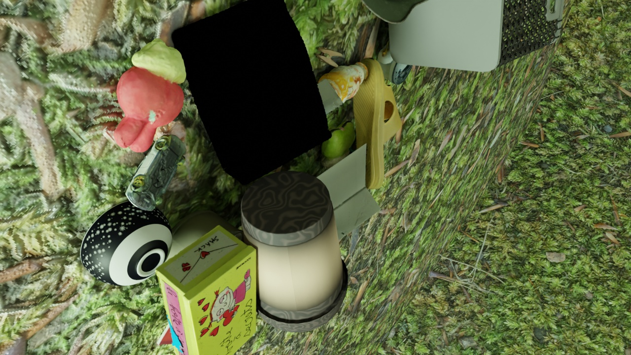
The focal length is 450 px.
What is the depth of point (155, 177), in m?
0.580
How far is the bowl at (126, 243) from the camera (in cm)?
61.0
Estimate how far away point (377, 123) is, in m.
0.872
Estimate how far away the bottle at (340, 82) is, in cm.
84.0
